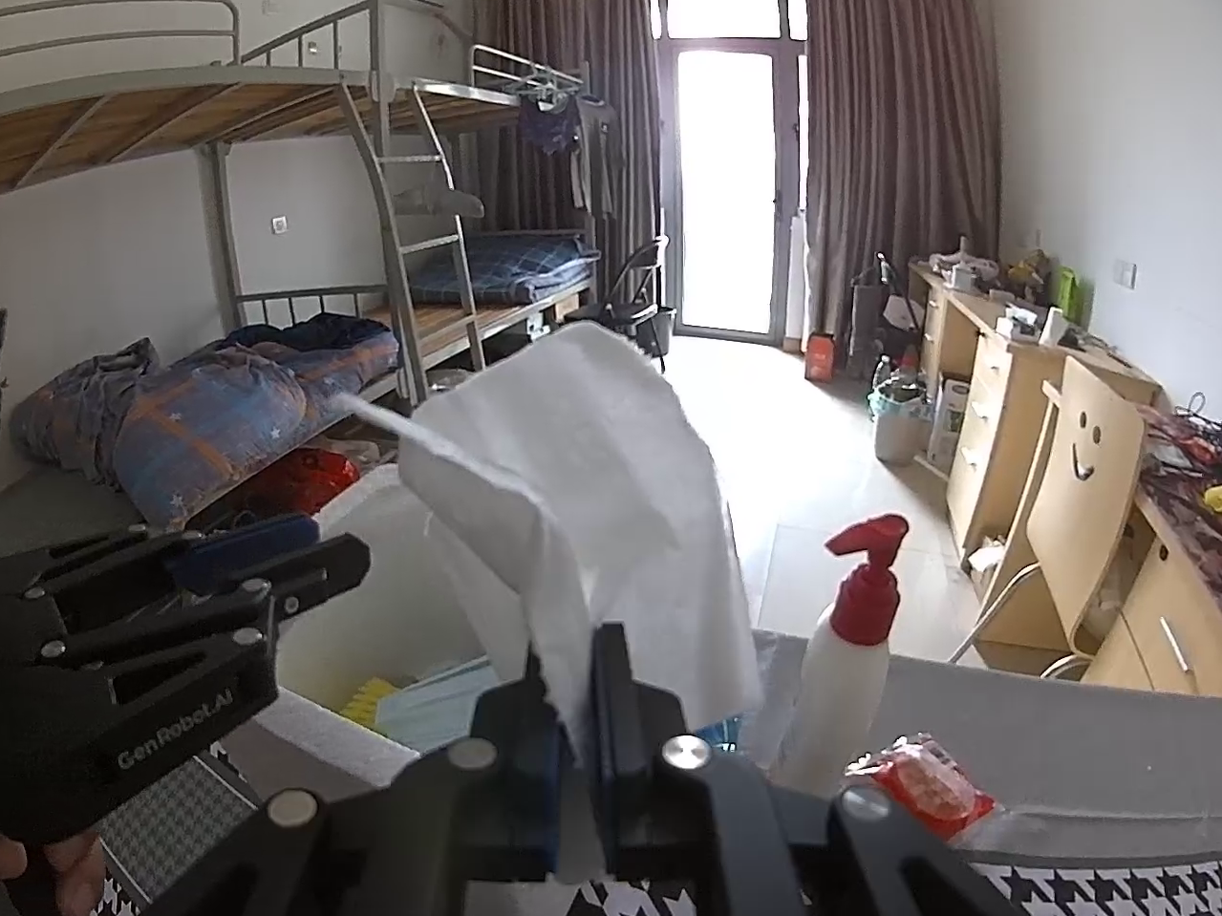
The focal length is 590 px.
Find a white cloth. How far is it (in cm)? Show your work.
Pixel: (566, 479)
Opposite edges: (461, 604), (713, 466)
Apparent span = √((713 - 461)² + (604 - 466)²) = 287 px
Physical span ≈ 7.0 cm
Distance from the camera = focal length · physical span / apparent span = 590 · 7.0 / 287 = 14.4 cm
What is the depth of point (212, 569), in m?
0.163
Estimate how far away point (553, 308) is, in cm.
308.0
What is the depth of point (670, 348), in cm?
340.6
